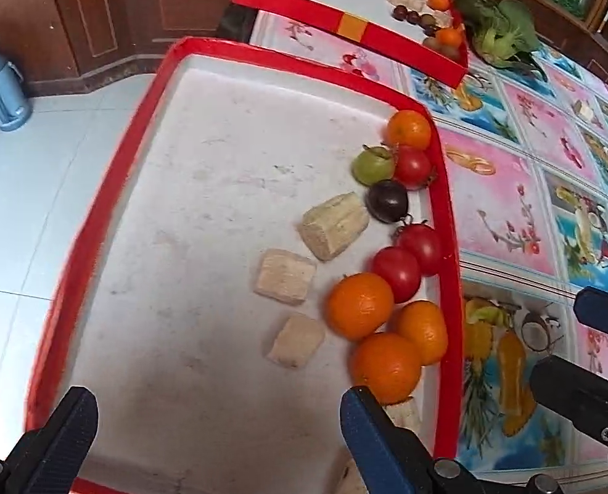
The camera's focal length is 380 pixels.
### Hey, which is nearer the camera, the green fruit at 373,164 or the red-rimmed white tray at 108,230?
The red-rimmed white tray

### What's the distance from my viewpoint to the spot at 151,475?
0.142 metres

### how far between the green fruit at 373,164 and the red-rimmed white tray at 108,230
0.168 metres

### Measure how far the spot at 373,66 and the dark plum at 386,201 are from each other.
0.196 metres

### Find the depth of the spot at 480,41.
0.408 metres

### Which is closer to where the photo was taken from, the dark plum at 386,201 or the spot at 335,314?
The spot at 335,314

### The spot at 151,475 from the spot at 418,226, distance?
0.201 metres

